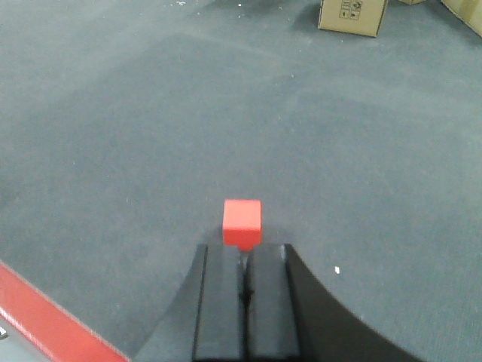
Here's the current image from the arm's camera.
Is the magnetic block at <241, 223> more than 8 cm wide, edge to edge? no
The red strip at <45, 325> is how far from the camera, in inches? around 12.2 in
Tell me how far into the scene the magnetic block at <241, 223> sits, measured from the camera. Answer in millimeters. around 347 mm
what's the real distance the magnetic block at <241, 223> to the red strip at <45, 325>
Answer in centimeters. around 18.3 cm
